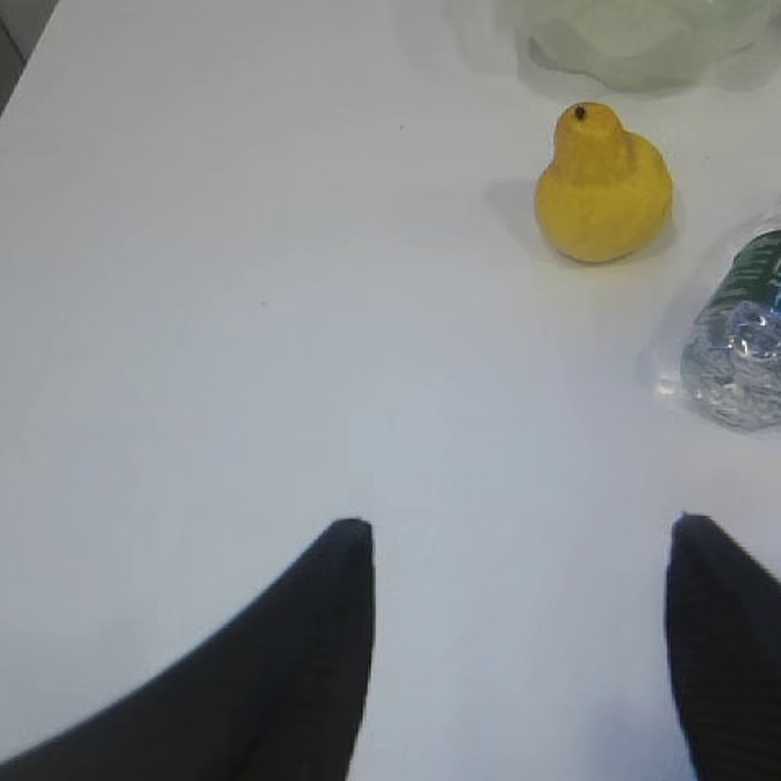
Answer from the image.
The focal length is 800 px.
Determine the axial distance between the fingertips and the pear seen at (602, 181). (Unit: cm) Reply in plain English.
The approach depth from the fingertips to the pear seen at (602, 181) is about 31.3 centimeters.
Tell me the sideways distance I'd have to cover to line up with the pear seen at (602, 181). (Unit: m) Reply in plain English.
The left-right offset of the pear seen at (602, 181) with respect to the end effector is 0.045 meters right.
